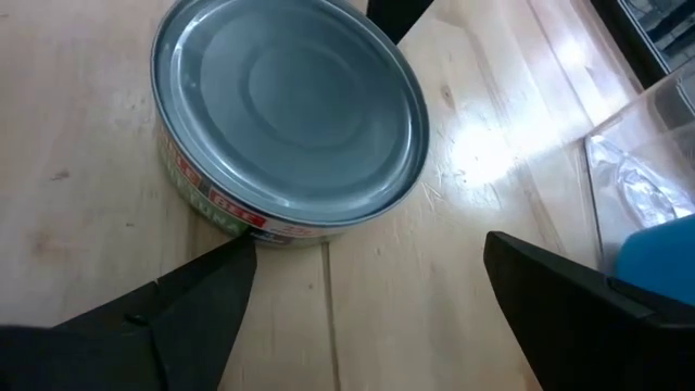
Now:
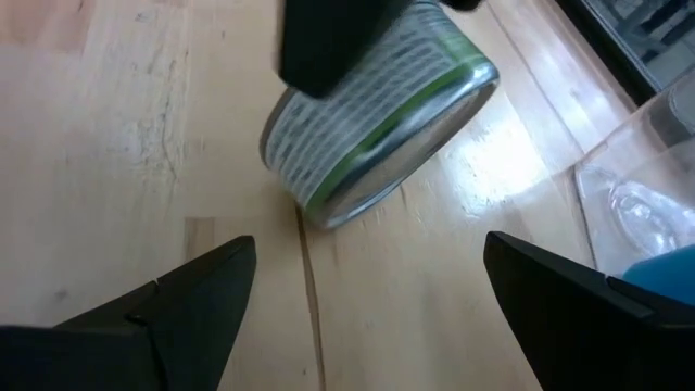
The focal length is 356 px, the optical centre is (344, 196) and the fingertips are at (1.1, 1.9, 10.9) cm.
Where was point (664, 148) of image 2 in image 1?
[666, 129]
